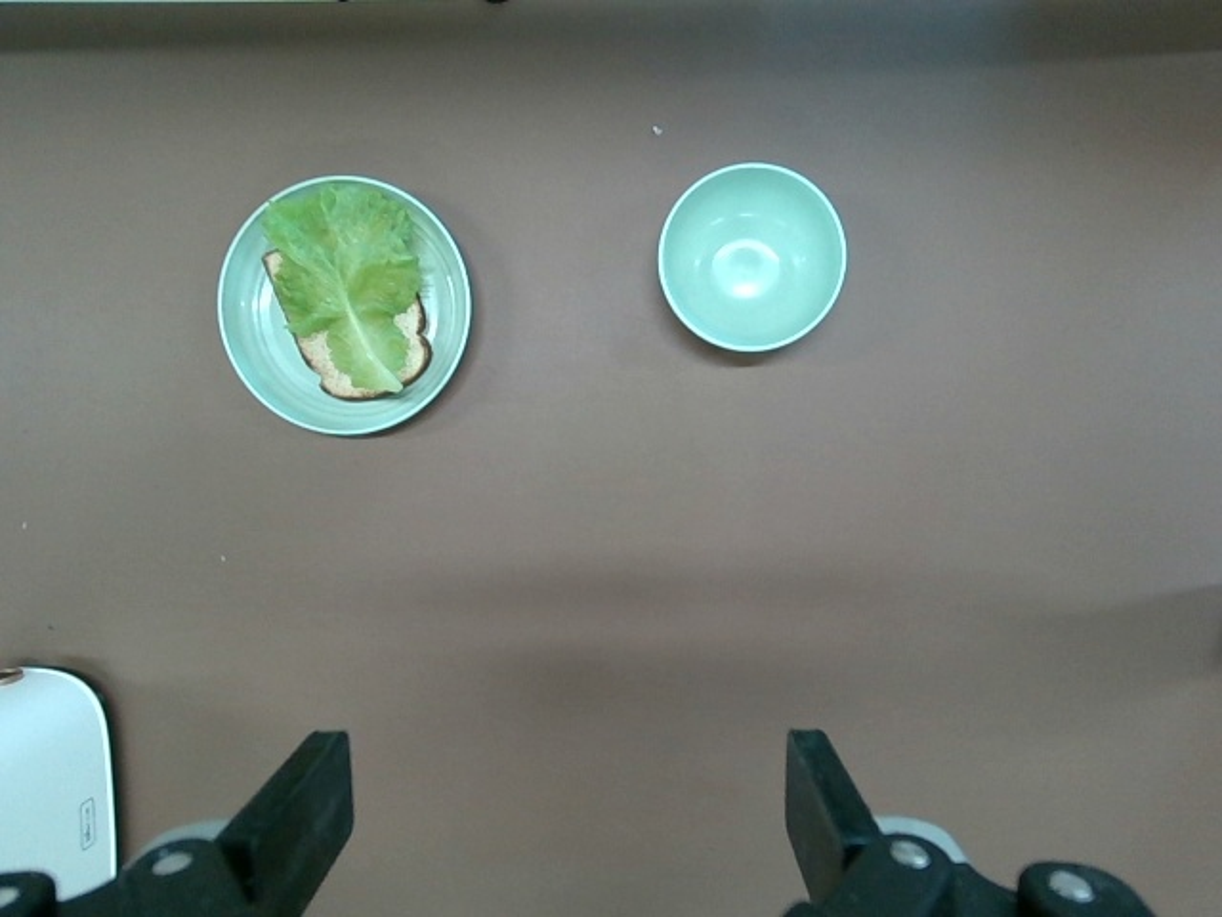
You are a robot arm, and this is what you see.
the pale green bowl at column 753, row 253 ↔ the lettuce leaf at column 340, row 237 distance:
0.316 m.
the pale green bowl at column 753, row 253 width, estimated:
0.137 m.
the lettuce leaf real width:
0.110 m.
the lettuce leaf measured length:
0.161 m.
